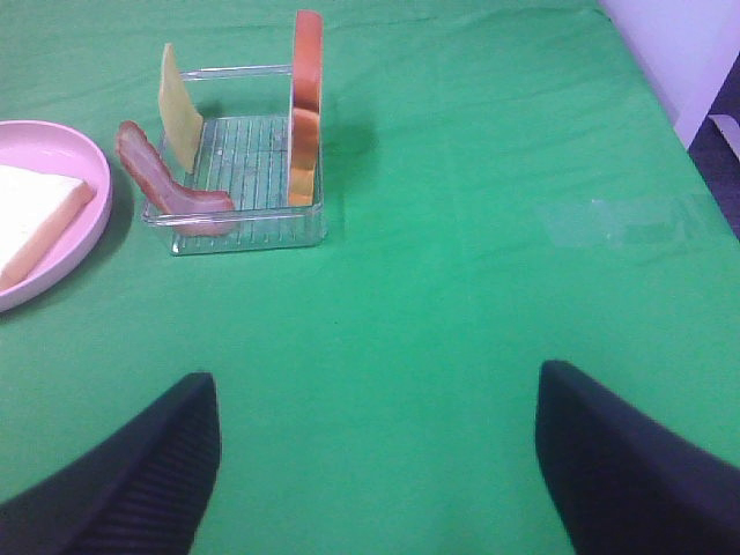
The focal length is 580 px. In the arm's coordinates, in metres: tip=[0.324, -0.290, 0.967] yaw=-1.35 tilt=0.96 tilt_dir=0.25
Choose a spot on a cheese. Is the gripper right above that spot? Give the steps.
Cheese: pixel (39, 202)
Going straight down, the gripper lands: below the image
Offset right in the image: about -0.262 m
Offset up in the image: about 0.253 m
Image right, in the arm's axes = (cos(yaw), sin(yaw)) = (cos(-1.35), sin(-1.35)) = (0.219, -0.976)
Image up, in the arm's axes = (-sin(yaw), cos(yaw)) = (0.976, 0.219)
Move = offset right * image right + offset up * image up = -0.262 * (0.219, -0.976) + 0.253 * (0.976, 0.219) = (0.190, 0.311) m
Goal = tip + move = (0.324, -0.290) + (0.190, 0.311) = (0.514, 0.021) m
Length of the move = sqrt(0.190^2 + 0.311^2) = 0.364 m
Lined up (within 0.02 m)? 0.364 >= 0.02, so no
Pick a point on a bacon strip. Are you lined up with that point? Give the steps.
Bacon strip: pixel (142, 162)
Going straight down, the gripper lands: below the image
Offset right in the image: about -0.167 m
Offset up in the image: about 0.256 m
Image right, in the arm's axes = (cos(yaw), sin(yaw)) = (cos(-1.35), sin(-1.35)) = (0.219, -0.976)
Image up, in the arm's axes = (-sin(yaw), cos(yaw)) = (0.976, 0.219)
Move = offset right * image right + offset up * image up = -0.167 * (0.219, -0.976) + 0.256 * (0.976, 0.219) = (0.213, 0.219) m
Goal = tip + move = (0.324, -0.290) + (0.213, 0.219) = (0.537, -0.071) m
Length of the move = sqrt(0.213^2 + 0.219^2) = 0.305 m
Lined up (within 0.02 m)? 0.305 >= 0.02, so no
